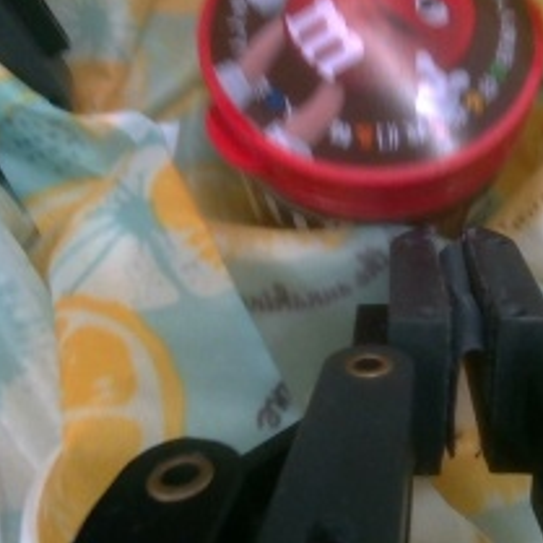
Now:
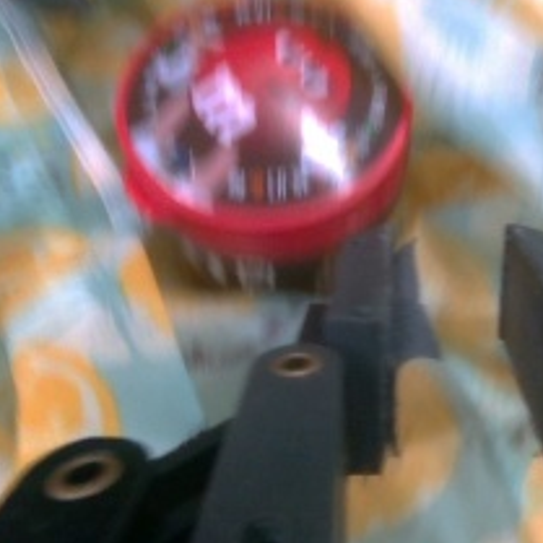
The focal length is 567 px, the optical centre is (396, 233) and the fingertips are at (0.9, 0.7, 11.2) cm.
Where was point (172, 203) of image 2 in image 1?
[263, 146]
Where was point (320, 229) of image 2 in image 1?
[432, 189]
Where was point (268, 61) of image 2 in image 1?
out of view
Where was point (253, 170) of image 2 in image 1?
[359, 116]
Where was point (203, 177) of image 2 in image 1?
[301, 119]
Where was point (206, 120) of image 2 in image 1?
[304, 52]
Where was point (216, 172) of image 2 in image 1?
[317, 114]
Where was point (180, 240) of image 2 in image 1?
[266, 187]
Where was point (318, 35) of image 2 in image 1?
out of view
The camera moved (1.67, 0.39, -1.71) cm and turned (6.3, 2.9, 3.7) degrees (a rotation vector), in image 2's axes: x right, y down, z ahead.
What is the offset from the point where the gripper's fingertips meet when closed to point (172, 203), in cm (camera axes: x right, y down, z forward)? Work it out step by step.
In image 1: (263, 146)
Lens distortion: small
With the camera's turn undone = (263, 146) rotated by (-6.3, -2.9, -3.7) degrees = (230, 218)
Disparity in x = 230 - 172 = 58 px
Pixels from centre = 230 - 396 = -166 px
Depth = (focal length × move right - pixels from centre × move ahead) / disparity = (567 × 1.67 - (-166) × (-1.71)) / 58 = (946.89 - 283.86) / 58 = 663.03 / 58 = 11.4 cm
Right of the camera = (x - centre x) × depth / focal length = (172 - 396) × 11.4 / 567 = -4.5 cm
Down from the camera = (y - centre y) × depth / focal length = (203 - 233) × 11.4 / 567 = -0.6 cm
From the fingertips = (right, down, depth) - fingertips = (-4.5, -0.6, 11.4) - (0.9, 0.7, 11.2) = (-5.4, -1.3, 0.2) cm
Would closing now pinch that exact spot? no
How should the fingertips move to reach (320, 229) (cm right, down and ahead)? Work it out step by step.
In image 1: (432, 189)
Lens distortion: small
With the camera's turn undone = (432, 189) rotated by (-6.3, -2.9, -3.7) degrees = (402, 250)
Disparity in x = 402 - 320 = 82 px
Pixels from centre = 402 - 396 = 6 px
Depth = (focal length × move right - pixels from centre × move ahead) / disparity = (567 × 1.67 - 6 × (-1.71)) / 82 = (946.89 - (-10.26)) / 82 = 957.15 / 82 = 11.7 cm
Right of the camera = (x - centre x) × depth / focal length = (320 - 396) × 11.7 / 567 = -1.6 cm
Down from the camera = (y - centre y) × depth / focal length = (229 - 233) × 11.7 / 567 = -0.1 cm
From the fingertips = (right, down, depth) - fingertips = (-1.6, -0.1, 11.7) - (0.9, 0.7, 11.2) = (-2.5, -0.8, 0.5) cm
Would closing now pinch that exact spot? maybe
